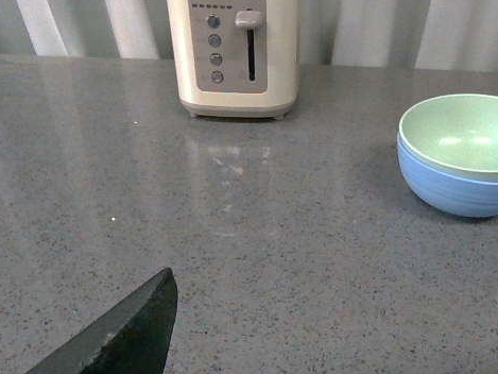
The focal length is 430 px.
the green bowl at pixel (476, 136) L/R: Right
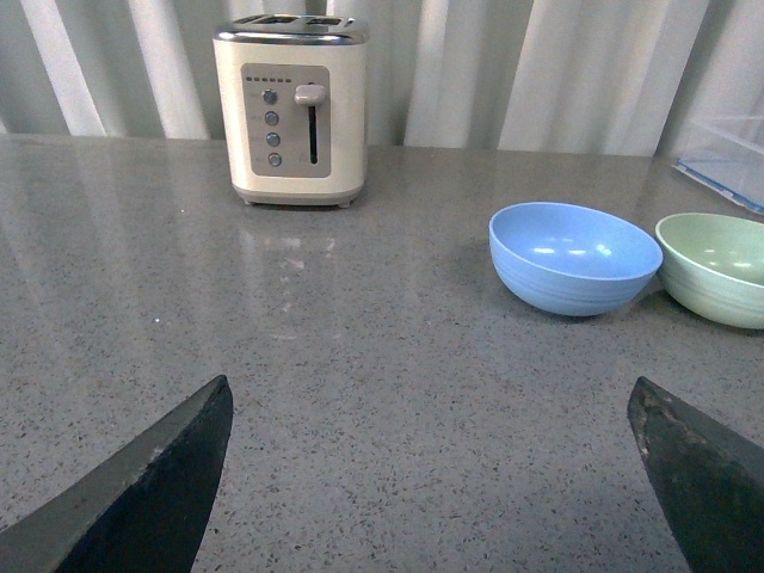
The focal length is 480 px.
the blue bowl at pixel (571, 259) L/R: Right
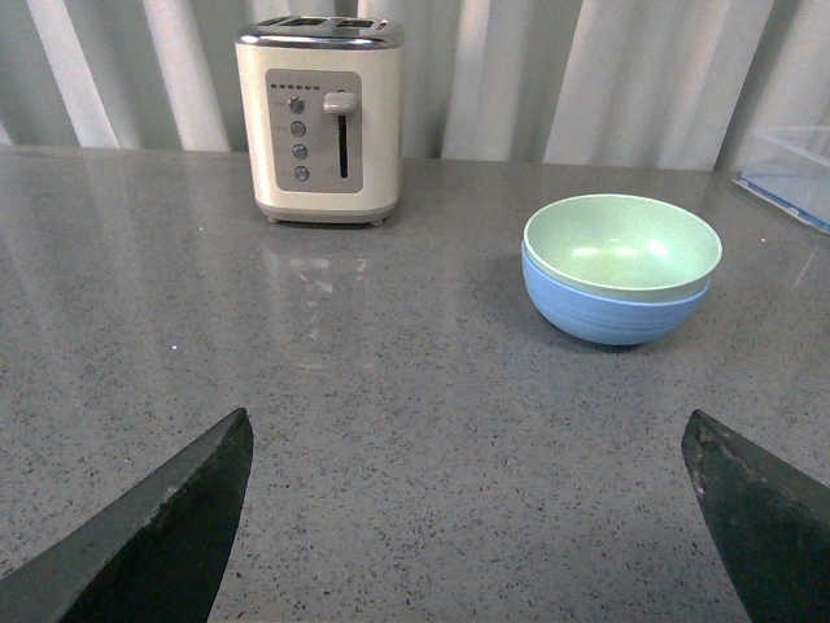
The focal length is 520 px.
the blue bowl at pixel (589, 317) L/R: Right
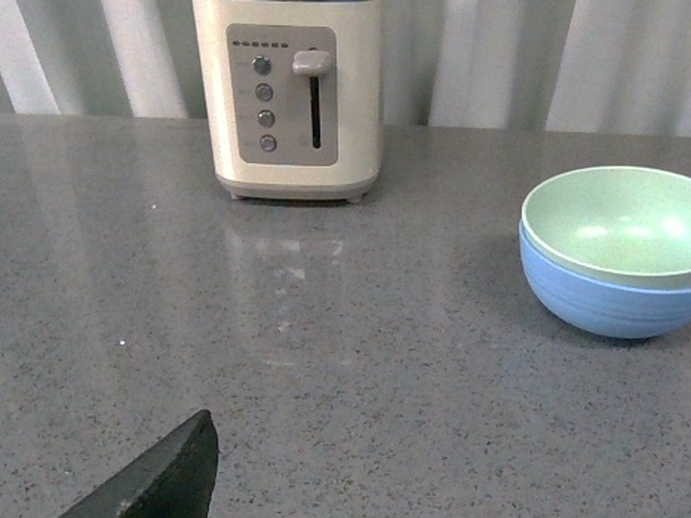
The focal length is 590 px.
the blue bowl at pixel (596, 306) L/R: Right
